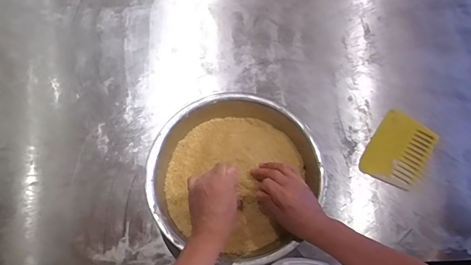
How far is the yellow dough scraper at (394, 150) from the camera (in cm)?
81.1
